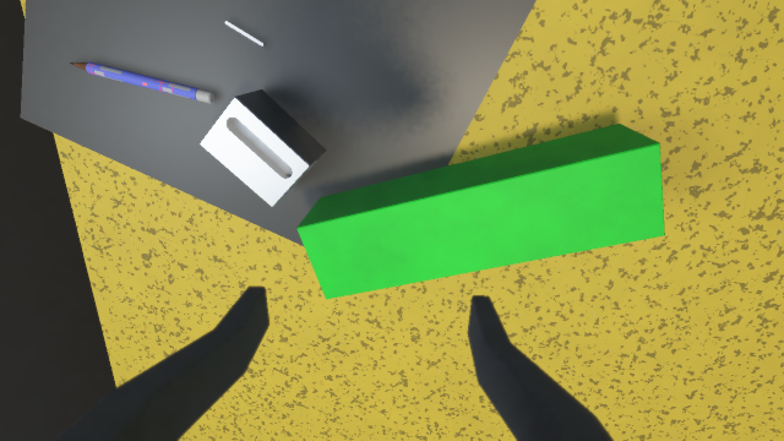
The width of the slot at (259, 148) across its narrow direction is 1 cm.
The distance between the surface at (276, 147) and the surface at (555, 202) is 20 cm.
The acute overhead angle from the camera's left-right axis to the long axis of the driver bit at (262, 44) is 30 degrees.
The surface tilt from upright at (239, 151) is 89 degrees.
